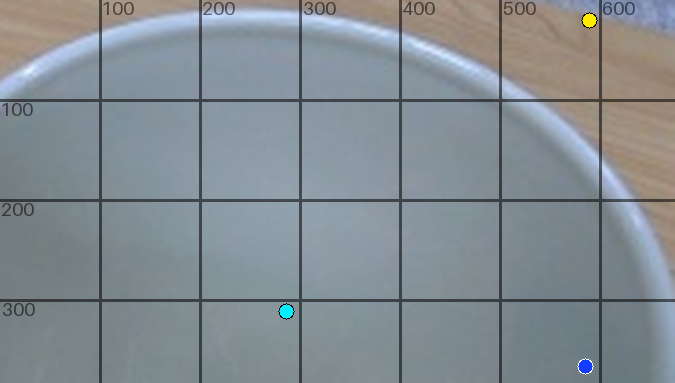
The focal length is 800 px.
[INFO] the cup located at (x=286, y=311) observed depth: 11.5 centimetres
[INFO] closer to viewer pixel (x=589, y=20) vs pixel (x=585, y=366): pixel (x=585, y=366)
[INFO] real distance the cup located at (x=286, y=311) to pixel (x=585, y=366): 4.6 centimetres
